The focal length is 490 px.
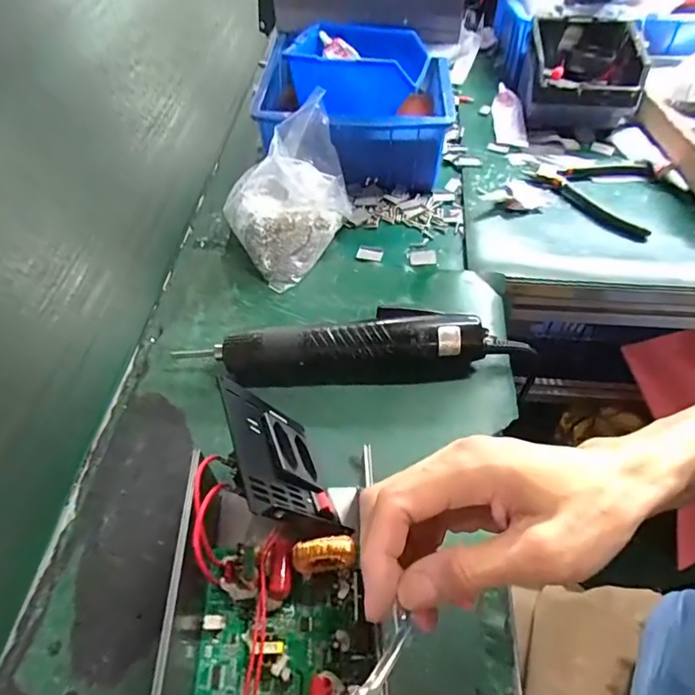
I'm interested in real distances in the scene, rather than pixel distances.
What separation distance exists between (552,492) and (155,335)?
327 millimetres

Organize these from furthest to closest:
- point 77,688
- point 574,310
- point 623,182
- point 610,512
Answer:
point 623,182 > point 574,310 > point 77,688 > point 610,512

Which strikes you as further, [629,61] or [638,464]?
[629,61]

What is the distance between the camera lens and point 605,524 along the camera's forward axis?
0.685ft

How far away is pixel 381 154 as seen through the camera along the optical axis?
50.6cm

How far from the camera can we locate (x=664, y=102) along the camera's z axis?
0.571 metres

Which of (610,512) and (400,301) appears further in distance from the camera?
(400,301)

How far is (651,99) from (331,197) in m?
0.406

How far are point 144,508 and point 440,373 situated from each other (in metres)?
0.228

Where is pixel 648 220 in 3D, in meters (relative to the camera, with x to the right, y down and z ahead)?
(0.300, -0.127, 0.493)

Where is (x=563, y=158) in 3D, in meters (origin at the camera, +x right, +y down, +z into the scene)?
(0.242, -0.212, 0.552)

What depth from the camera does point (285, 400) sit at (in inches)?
14.53

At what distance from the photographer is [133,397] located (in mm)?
373

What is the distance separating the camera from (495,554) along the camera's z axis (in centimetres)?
20.3

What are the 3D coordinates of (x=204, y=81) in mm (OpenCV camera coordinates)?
(-332, -619, 1149)

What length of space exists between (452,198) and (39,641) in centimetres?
49.7

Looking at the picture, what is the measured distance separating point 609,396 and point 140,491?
1026 mm

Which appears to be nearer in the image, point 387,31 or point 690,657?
point 690,657

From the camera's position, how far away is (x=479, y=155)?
56.8cm

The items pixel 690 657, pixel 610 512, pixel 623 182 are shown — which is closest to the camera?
pixel 610 512

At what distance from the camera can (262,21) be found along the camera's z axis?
580 millimetres

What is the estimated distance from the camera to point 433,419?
1.197ft

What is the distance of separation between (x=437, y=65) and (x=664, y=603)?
55.3 centimetres
